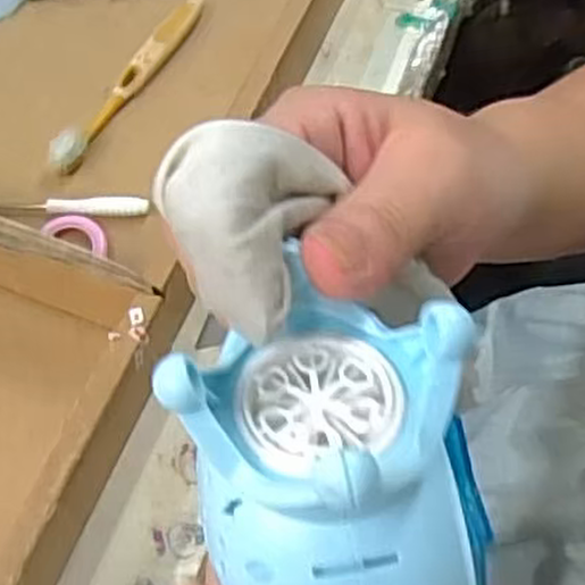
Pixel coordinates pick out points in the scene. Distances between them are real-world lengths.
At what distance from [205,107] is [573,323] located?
21.4cm

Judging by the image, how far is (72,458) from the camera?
1.026 ft

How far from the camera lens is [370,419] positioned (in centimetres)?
18.6

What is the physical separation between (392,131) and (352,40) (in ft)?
0.912

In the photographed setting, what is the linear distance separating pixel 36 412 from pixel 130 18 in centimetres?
24.0

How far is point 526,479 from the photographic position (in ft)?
1.288

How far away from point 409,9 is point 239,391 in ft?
1.198

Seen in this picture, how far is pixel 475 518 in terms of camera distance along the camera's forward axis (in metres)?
0.201

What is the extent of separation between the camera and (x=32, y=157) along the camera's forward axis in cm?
43.0

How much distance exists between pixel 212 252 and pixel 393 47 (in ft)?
1.099

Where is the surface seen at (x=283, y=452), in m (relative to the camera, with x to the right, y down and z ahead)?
(-0.002, 0.033, 0.182)

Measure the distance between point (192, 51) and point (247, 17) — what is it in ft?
0.135

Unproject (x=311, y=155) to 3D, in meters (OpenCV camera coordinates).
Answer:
(0.004, -0.033, 0.205)

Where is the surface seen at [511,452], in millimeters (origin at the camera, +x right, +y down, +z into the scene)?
(95, 70, 401)

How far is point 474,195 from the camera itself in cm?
22.1

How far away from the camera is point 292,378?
0.195 metres

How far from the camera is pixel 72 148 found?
0.422 meters

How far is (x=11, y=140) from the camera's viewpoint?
43.7 cm
